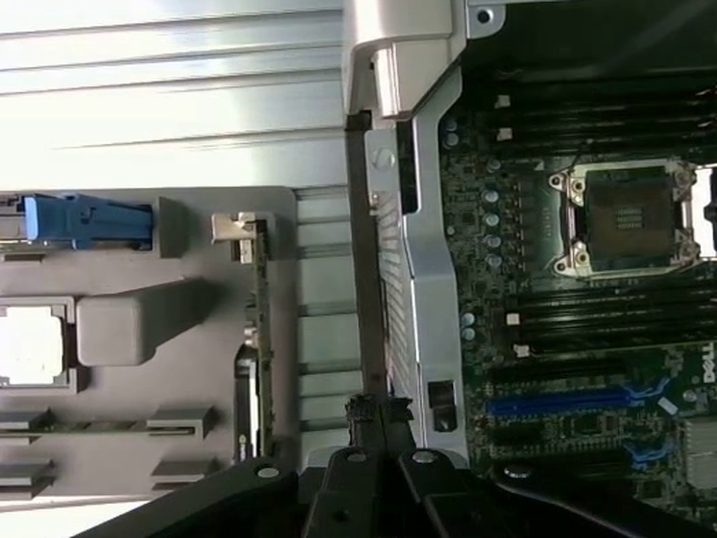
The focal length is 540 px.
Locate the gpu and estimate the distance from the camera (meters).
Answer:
[247, 349], 0.301 meters

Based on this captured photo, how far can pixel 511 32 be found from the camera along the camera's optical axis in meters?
0.241

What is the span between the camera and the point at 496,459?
360mm

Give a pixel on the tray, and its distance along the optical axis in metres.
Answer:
(118,472), 0.364 metres

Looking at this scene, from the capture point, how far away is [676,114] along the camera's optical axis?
13.71 inches

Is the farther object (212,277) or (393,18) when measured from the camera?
(212,277)

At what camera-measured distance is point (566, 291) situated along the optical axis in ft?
1.160

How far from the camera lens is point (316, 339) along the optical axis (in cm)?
37.1

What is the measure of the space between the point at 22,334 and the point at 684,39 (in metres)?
0.428

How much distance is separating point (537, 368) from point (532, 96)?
175 millimetres

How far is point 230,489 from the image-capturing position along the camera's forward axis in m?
0.096

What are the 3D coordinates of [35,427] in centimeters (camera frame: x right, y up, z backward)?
(-20.7, -10.2, -34.2)

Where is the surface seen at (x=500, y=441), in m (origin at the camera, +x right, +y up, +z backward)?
(0.093, -0.113, -0.358)

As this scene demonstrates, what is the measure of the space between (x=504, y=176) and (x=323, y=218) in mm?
122

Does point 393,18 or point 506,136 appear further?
point 506,136

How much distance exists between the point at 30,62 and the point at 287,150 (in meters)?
0.185

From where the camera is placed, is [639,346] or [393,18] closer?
[393,18]

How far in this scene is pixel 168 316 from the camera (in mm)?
268

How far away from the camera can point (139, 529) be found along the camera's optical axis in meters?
0.084
